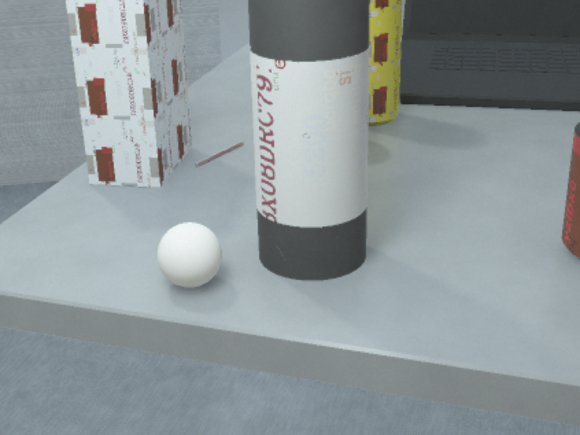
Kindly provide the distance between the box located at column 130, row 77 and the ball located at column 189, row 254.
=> 20.4 cm
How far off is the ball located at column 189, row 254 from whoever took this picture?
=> 53.3 cm
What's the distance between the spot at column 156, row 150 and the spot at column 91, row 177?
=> 6.8 cm
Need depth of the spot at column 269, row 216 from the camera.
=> 55.7 cm
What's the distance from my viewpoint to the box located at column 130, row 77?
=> 67.0 cm
